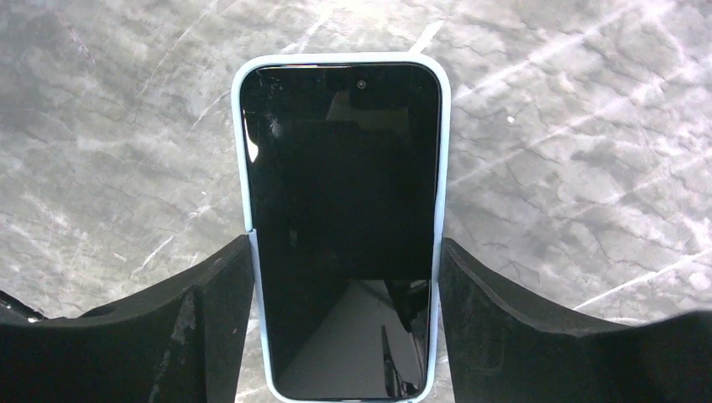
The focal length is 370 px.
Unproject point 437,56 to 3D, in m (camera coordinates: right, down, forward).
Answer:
(0.027, -0.052, 0.131)

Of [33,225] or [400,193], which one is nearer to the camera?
[400,193]

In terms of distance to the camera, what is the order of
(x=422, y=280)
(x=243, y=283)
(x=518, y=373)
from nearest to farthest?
(x=518, y=373)
(x=243, y=283)
(x=422, y=280)

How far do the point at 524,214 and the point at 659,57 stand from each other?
0.234ft

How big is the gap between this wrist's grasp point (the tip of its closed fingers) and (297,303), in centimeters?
3.4

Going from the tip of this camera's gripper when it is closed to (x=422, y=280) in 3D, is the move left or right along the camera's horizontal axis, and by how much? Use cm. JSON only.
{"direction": "right", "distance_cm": 3.1}

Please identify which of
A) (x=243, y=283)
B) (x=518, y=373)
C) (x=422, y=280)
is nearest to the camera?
(x=518, y=373)

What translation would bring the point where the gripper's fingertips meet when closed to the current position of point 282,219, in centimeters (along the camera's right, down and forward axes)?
(-2.6, -1.1, -0.7)

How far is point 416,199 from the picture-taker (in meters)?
0.140

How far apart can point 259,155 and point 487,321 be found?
95 millimetres

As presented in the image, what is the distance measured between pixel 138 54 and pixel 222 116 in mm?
38

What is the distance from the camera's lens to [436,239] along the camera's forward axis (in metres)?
0.145

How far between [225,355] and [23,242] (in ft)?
0.419

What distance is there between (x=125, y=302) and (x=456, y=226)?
11.6 cm

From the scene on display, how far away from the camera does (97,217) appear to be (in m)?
0.158

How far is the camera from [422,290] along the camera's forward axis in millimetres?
152

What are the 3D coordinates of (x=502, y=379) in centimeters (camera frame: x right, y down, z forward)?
(3.0, 3.8, 7.7)

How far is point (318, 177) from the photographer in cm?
13.7

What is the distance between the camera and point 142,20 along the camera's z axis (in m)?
0.132

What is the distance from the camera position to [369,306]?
0.154 metres

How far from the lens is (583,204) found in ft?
0.475

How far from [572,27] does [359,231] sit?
0.105 meters

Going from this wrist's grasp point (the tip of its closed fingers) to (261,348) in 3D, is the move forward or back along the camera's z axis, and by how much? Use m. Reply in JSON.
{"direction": "forward", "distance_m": 0.025}

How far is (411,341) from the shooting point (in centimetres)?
16.0

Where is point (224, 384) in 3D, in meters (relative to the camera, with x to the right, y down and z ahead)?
(-0.042, 0.056, 0.109)

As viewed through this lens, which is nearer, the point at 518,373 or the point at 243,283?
the point at 518,373

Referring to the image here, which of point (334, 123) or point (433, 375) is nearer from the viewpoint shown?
point (334, 123)
